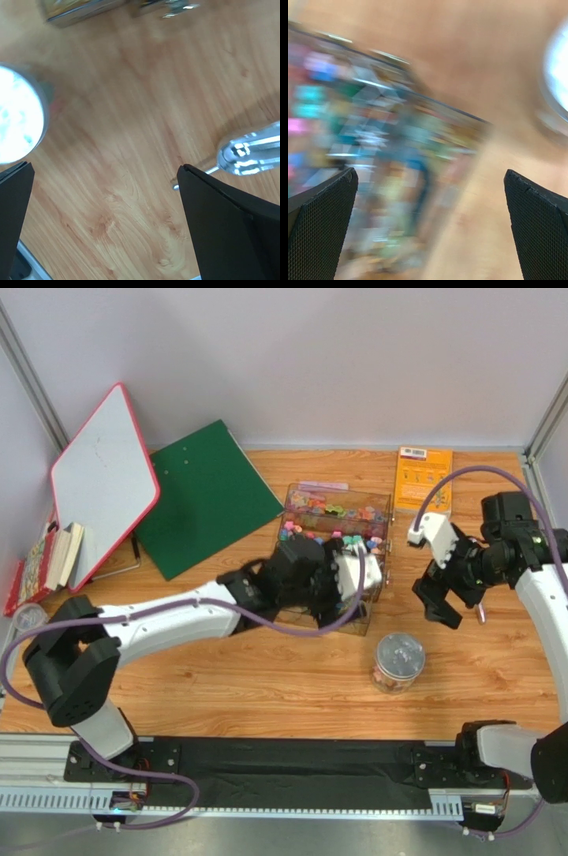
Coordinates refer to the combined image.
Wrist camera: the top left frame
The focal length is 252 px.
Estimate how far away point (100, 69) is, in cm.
29.5
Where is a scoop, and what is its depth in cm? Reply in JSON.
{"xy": [275, 143], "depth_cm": 29.9}
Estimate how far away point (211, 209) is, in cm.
10.0
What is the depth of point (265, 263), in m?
0.067
